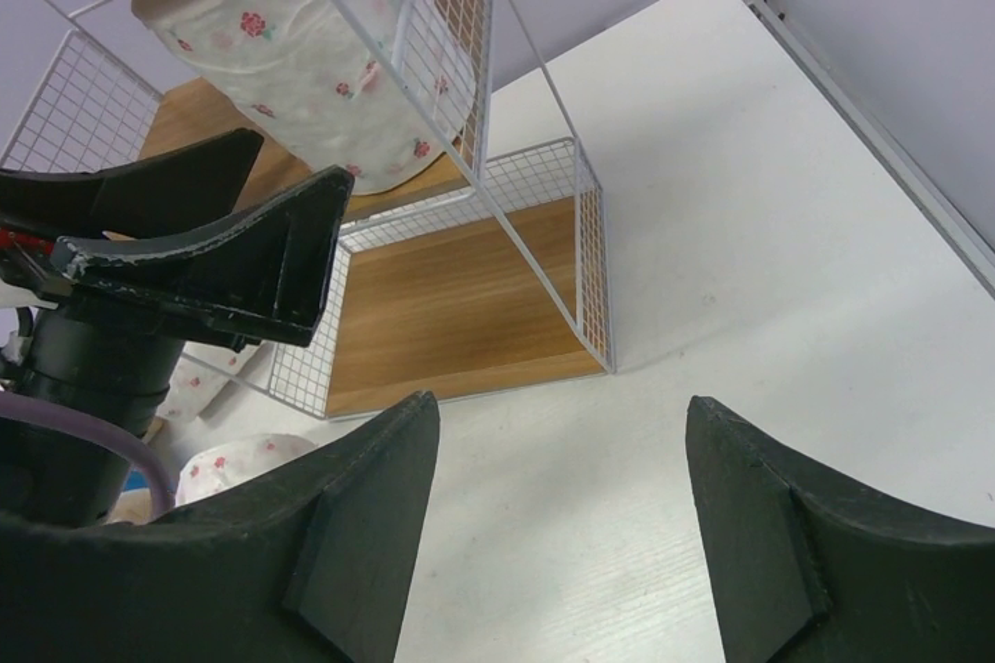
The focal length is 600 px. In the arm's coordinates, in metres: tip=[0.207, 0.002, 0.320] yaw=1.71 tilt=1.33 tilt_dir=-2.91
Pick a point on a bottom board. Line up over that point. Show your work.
Bottom board: pixel (456, 330)
Going straight down, the gripper lands at: (723, 538)
Offset right in the image ≈ -0.228 m
Offset up in the image ≈ 0.197 m
Image right, in the arm's axes = (cos(yaw), sin(yaw)) = (cos(1.71), sin(1.71)) = (-0.139, 0.990)
Image up, in the arm's axes = (-sin(yaw), cos(yaw)) = (-0.990, -0.139)
Move = offset right · image right + offset up · image up = -0.228 · (-0.139, 0.990) + 0.197 · (-0.990, -0.139) = (-0.163, -0.253) m
Goal = tip + move = (0.207, 0.002) + (-0.163, -0.253) = (0.044, -0.251) m
Length of the move = √((-0.163)² + (-0.253)²) = 0.301 m
Lined up to begin with (within 0.02 m)? 0.301 ≥ 0.02, so no
